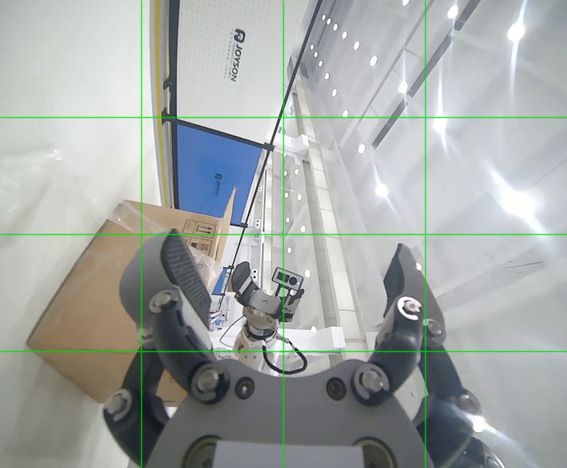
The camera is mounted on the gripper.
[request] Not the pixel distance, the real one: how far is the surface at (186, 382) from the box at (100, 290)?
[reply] Around 26.3 cm.
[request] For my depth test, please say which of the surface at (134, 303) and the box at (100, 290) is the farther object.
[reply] The more distant is the box at (100, 290).
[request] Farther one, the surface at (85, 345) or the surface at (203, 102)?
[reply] Farther: the surface at (203, 102)
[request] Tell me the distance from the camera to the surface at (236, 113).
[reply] Maybe 222.8 cm.
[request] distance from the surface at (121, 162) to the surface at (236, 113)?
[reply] Approximately 222.3 cm.
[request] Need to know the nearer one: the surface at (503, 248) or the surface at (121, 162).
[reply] The surface at (121, 162), I think.
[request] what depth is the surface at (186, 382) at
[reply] I'd estimate 6.7 cm.
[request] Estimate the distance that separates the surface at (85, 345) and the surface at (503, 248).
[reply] 569.9 cm or so.
